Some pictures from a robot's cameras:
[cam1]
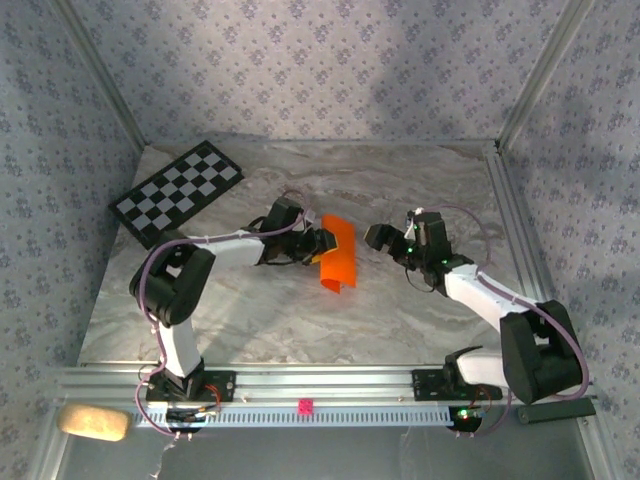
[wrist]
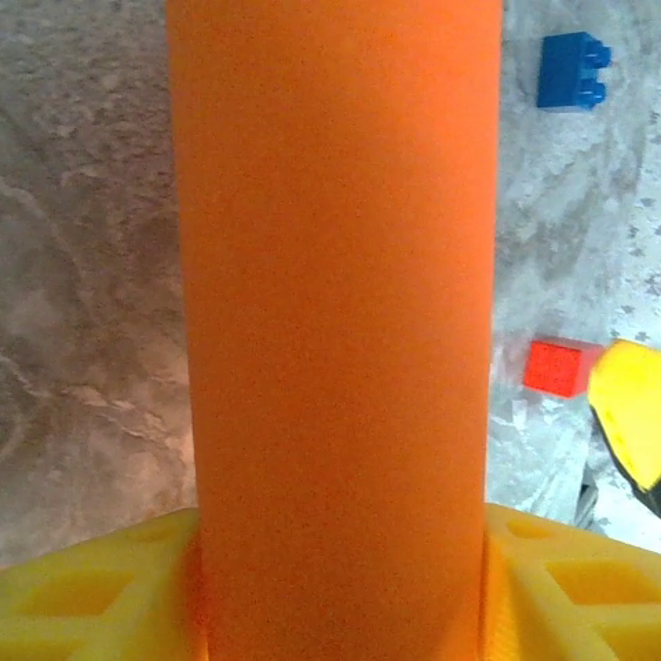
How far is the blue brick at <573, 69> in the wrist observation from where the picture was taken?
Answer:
9.8 in
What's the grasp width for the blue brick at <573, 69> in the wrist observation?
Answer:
1.1 in
